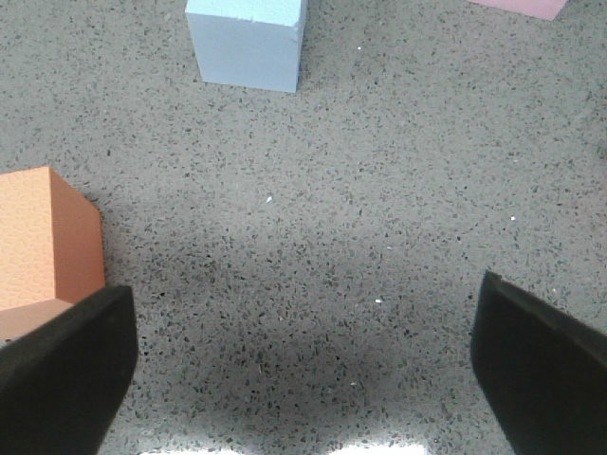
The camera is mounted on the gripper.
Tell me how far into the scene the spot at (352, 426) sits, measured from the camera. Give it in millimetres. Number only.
231

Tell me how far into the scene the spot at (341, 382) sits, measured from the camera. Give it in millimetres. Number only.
237

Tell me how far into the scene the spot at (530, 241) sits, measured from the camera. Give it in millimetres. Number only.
267

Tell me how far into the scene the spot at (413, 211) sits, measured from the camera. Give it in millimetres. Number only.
271

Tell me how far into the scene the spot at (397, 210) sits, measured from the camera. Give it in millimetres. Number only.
271

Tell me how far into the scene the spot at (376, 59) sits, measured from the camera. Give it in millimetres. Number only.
308

